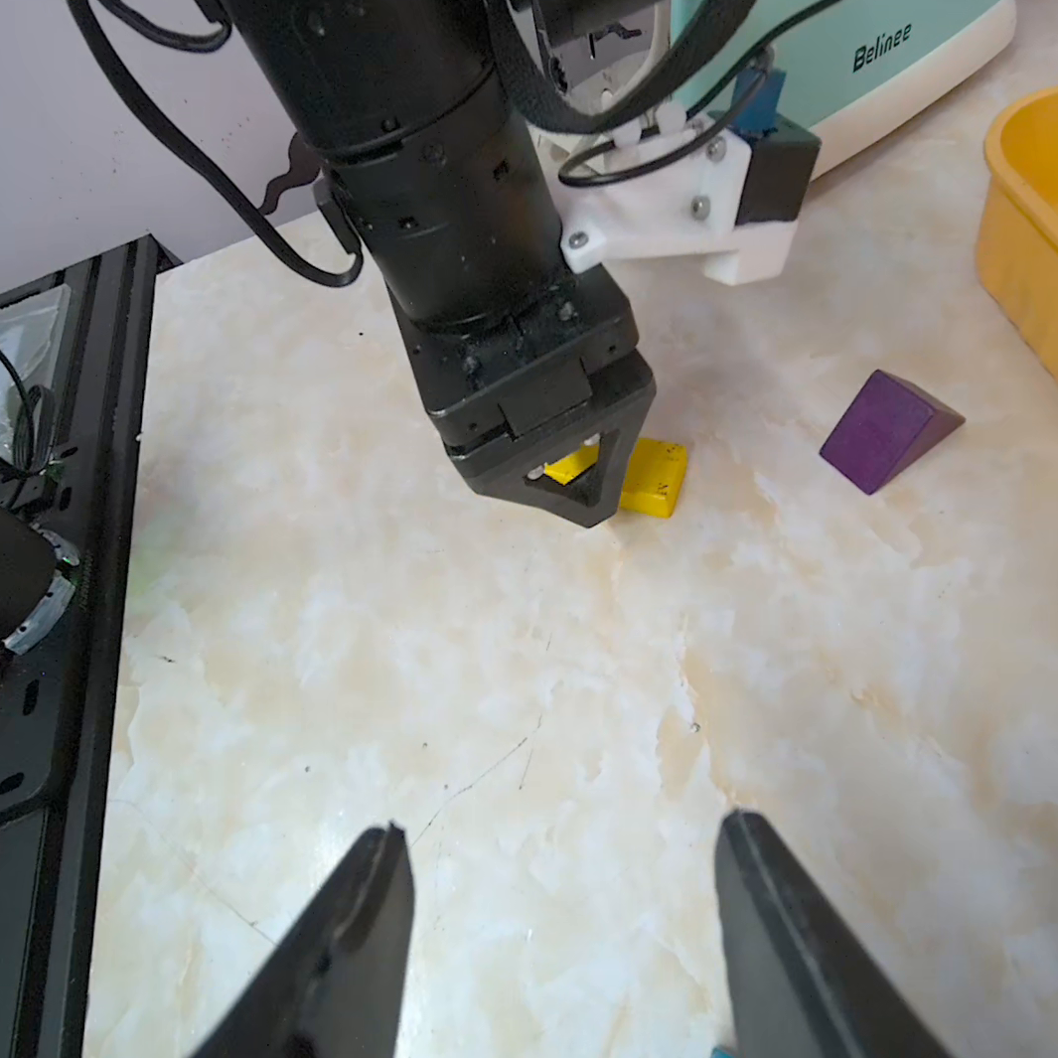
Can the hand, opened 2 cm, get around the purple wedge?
no
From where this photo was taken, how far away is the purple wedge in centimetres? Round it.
Depth: 28 cm.
